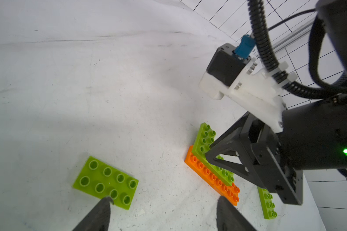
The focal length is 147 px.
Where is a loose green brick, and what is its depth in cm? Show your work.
Pixel: (106, 183)
Endpoints: (80, 171), (134, 193)
Apparent size = √((134 - 80)² + (193 - 171)²) = 58 px
Real size ≈ 6.3 cm
Depth = focal length · real size / apparent size = 147 · 6.3 / 58 = 16.0 cm
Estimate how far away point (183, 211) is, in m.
0.21
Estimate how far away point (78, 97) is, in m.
0.18
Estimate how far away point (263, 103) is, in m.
0.14
